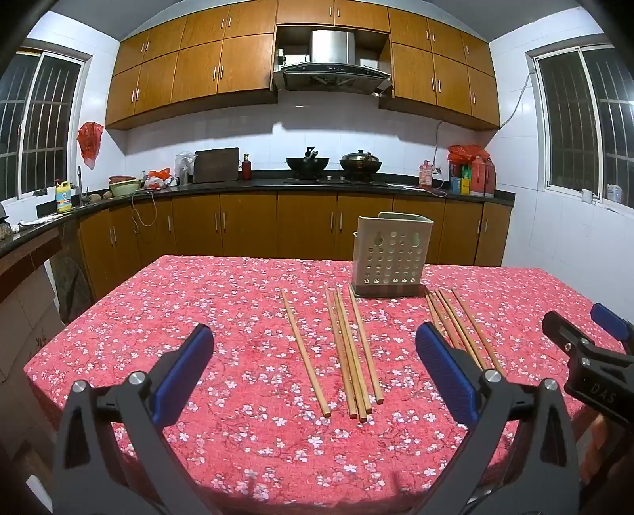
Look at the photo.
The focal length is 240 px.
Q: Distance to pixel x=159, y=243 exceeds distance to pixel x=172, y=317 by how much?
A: about 1.2 m
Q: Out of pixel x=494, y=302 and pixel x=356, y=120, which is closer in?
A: pixel x=494, y=302
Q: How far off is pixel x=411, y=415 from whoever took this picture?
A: about 0.2 m
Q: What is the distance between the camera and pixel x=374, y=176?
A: about 2.0 m
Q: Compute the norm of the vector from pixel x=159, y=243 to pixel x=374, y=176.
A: about 1.8 m
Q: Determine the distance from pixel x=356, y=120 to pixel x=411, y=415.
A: about 2.1 m
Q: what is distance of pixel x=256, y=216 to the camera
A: about 1.5 m
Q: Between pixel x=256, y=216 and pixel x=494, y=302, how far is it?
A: about 1.4 m
